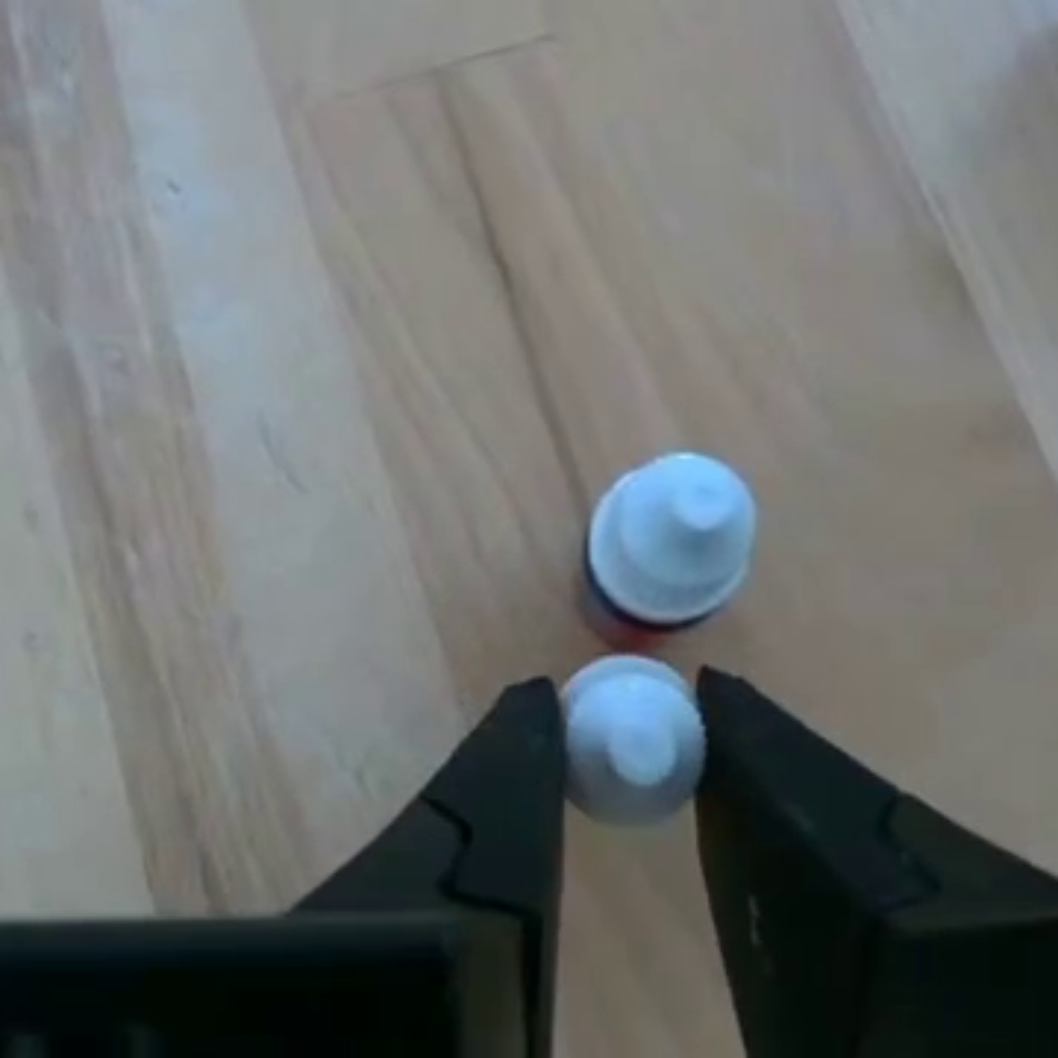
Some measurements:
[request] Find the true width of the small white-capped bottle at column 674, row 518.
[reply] 0.8 inches.
